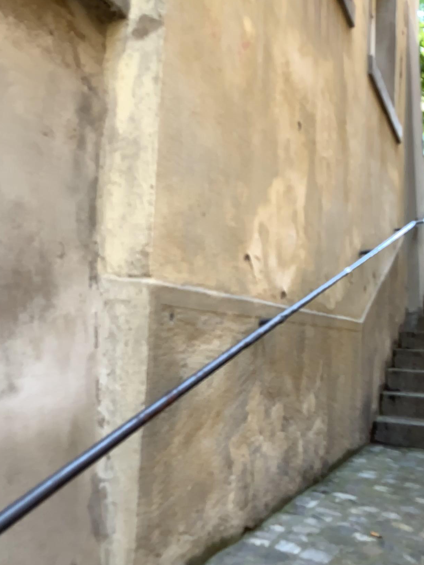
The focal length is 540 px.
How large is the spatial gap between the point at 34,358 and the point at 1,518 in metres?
0.40

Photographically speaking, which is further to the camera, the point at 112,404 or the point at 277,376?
the point at 277,376

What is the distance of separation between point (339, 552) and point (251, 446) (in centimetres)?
42

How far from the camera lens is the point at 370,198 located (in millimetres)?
3964

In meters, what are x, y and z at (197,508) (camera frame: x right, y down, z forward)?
(-0.04, 0.63, 1.49)

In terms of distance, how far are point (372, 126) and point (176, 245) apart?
10.4 feet

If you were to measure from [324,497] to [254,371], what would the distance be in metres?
0.67

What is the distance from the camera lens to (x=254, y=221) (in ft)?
6.39

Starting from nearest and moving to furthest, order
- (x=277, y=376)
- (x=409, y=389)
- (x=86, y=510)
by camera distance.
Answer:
(x=86, y=510)
(x=277, y=376)
(x=409, y=389)

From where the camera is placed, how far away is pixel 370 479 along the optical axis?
2.44m

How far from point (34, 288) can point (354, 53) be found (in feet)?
9.91

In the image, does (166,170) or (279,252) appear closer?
(166,170)

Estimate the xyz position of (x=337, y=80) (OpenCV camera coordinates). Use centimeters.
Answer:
(71, -115, 311)

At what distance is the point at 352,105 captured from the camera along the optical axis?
3.46m

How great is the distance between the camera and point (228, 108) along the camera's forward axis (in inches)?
70.2

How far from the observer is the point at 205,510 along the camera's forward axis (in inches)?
60.0

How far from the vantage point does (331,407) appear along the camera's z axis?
2.81m

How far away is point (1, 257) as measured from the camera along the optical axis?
1138mm

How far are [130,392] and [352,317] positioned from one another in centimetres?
227

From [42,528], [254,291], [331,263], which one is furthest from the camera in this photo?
[331,263]

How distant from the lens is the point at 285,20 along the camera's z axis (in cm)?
233

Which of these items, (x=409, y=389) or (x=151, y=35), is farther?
(x=409, y=389)

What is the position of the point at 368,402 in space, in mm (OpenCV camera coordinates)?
(1038, 800, 3604)
